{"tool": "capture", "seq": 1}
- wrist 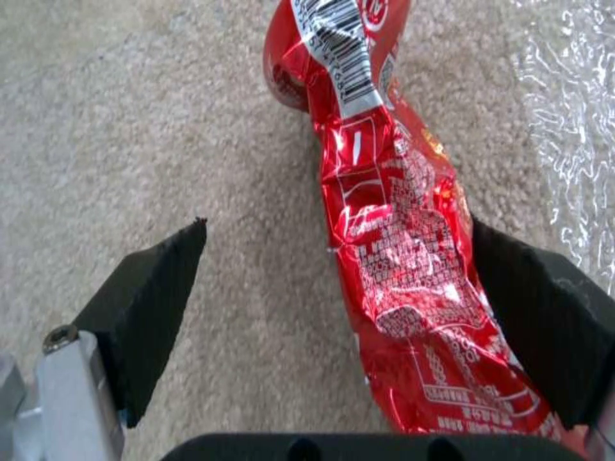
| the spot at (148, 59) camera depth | 6.0 in |
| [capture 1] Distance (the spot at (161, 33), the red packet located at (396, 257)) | 5.5 in |
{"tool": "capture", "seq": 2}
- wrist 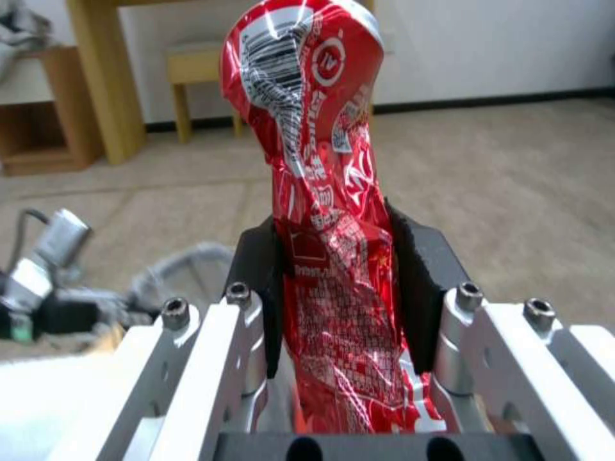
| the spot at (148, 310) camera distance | 13.3 in |
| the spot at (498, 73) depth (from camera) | 77.3 in |
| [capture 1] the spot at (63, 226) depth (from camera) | 6.0 in |
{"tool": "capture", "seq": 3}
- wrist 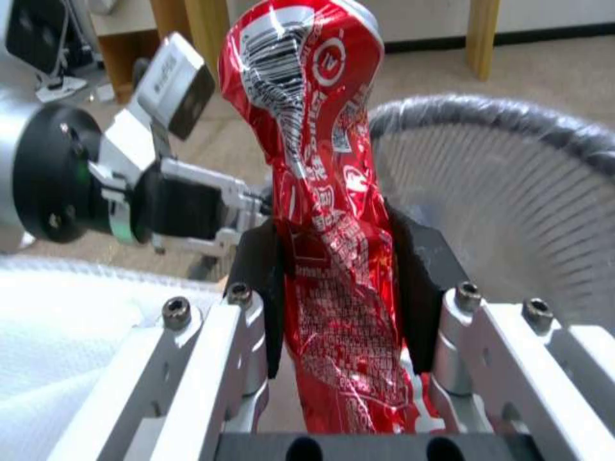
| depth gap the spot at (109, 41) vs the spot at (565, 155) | 62.7 in |
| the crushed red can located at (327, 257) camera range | 3.9 in |
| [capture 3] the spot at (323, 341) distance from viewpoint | 4.0 in |
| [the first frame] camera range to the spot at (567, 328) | 3.1 in |
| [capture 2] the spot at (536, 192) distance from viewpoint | 46.0 in |
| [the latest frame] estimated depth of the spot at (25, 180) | 6.8 in |
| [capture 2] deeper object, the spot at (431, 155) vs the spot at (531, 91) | the spot at (531, 91) |
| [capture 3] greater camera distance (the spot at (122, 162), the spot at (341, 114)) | the spot at (122, 162) |
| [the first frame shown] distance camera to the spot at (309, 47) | 3.6 in |
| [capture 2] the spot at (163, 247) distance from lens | 41.8 in |
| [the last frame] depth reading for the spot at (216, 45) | 67.8 in |
